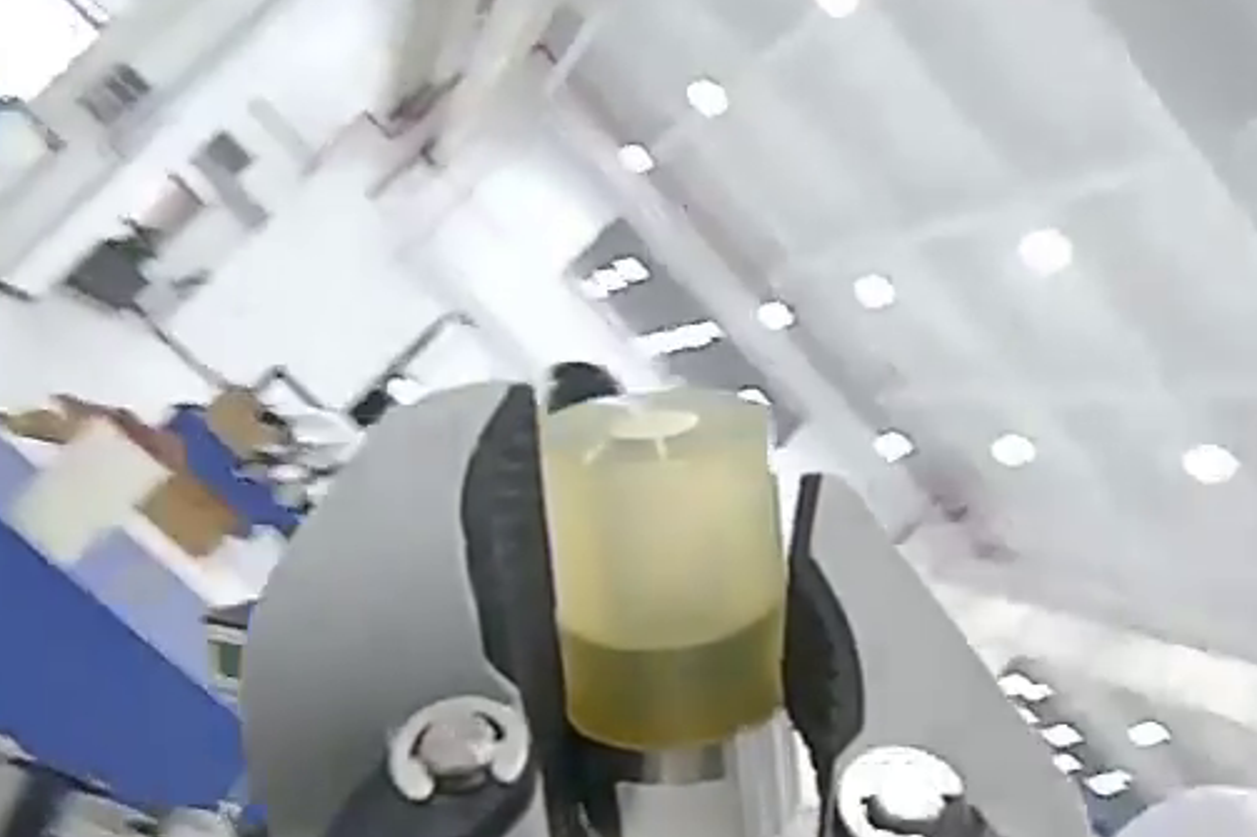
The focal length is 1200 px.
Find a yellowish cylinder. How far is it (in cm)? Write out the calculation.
Location: (665, 515)
Edge pixels: (652, 396), (685, 747)
Apparent size = sqrt((685 - 652)^2 + (747 - 396)^2) = 353 px
Actual size: about 3.7 cm
Depth = focal length * actual size / apparent size = 1200 * 3.7 / 353 = 12.6 cm
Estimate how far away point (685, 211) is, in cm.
729.9
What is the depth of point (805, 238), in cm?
670.3
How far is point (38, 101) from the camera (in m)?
5.925
